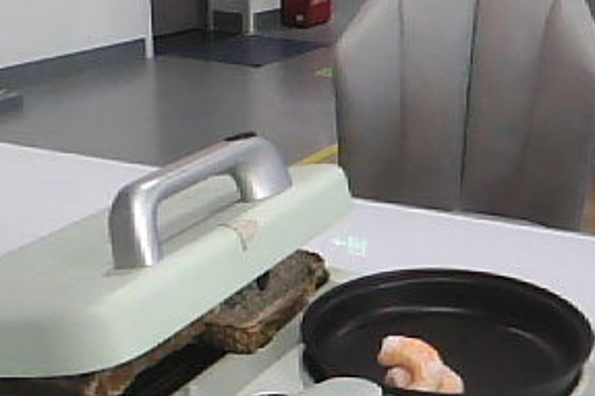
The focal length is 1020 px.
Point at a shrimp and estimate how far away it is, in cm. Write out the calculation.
Pixel: (413, 361)
Edges: (377, 358), (451, 369)
Span in the image = sqrt((451 - 377)^2 + (369 - 358)^2) = 75 px
Real span ≈ 4.0 cm
Depth = focal length * real span / span in the image = 1020 * 4.0 / 75 = 54.4 cm
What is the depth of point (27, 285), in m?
0.509
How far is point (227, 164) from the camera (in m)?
0.564
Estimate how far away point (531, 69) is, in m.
1.808
